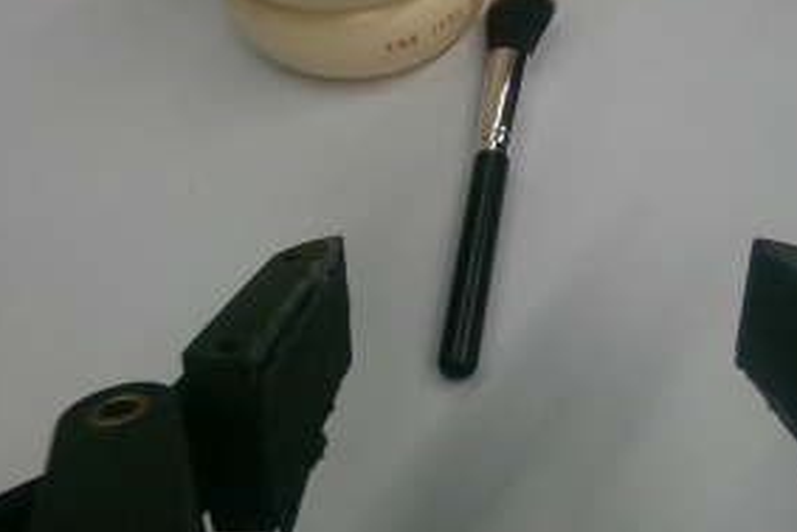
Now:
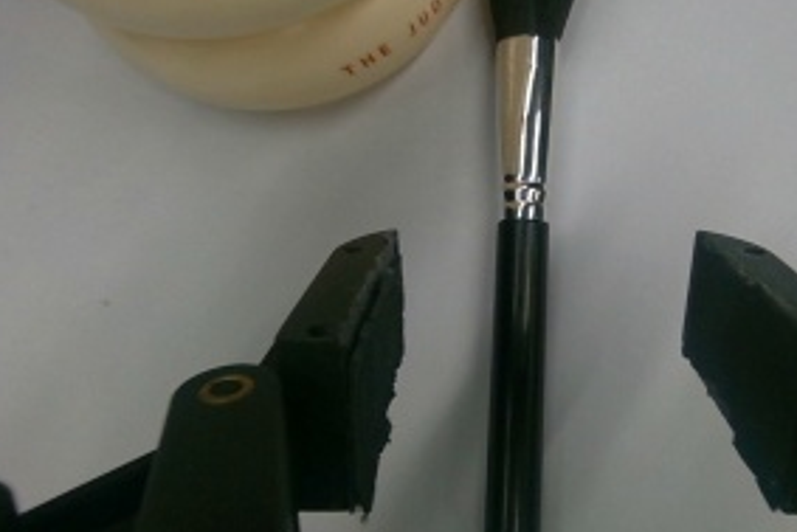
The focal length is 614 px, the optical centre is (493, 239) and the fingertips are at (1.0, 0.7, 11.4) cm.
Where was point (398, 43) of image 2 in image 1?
[423, 37]
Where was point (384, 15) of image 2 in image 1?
[417, 15]
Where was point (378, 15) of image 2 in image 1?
[414, 14]
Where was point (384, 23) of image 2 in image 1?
[417, 21]
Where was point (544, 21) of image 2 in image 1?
[523, 43]
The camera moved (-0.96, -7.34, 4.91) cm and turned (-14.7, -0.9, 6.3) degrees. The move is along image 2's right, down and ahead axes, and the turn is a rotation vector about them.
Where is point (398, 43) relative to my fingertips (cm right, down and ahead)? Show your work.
In image 1: (423, 37)
Lens distortion: small
With the camera's turn undone = (423, 37) rotated by (14.7, 0.9, -6.3) degrees = (390, -147)
Shift in y = -147 - 43 = -190 px
Pixels from centre = -147 - 239 = -386 px
Depth = (focal length * move down - pixels from centre * move ahead) / shift = (614 * (-7.34) - (-386) * 4.91) / (-190) = (-4506.76 - (-1895.26)) / (-190) = -2611.5 / (-190) = 13.7 cm
Right of the camera = (x - centre x) * depth / focal length = (398 - 493) * 13.7 / 614 = -2.1 cm
Down from the camera = (y - centre y) * depth / focal length = (43 - 239) * 13.7 / 614 = -4.4 cm
Offset = (right, down, depth) - fingertips = (-2.1, -4.4, 13.7) - (1.0, 0.7, 11.4) = (-3.1, -5.1, 2.3) cm
Between the fingers? no
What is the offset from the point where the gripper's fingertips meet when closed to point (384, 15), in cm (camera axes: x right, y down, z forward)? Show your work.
In image 1: (417, 15)
Lens distortion: small
With the camera's turn undone = (417, 15) rotated by (14.7, 0.9, -6.3) degrees = (380, -174)
Shift in y = -174 - 15 = -189 px
Pixels from centre = -174 - 239 = -413 px
Depth = (focal length * move down - pixels from centre * move ahead) / shift = (614 * (-7.34) - (-413) * 4.91) / (-189) = (-4506.76 - (-2027.83)) / (-189) = -2478.93 / (-189) = 13.1 cm
Right of the camera = (x - centre x) * depth / focal length = (384 - 493) * 13.1 / 614 = -2.3 cm
Down from the camera = (y - centre y) * depth / focal length = (15 - 239) * 13.1 / 614 = -4.8 cm
Offset = (right, down, depth) - fingertips = (-2.3, -4.8, 13.1) - (1.0, 0.7, 11.4) = (-3.3, -5.5, 1.7) cm
Between the fingers? no
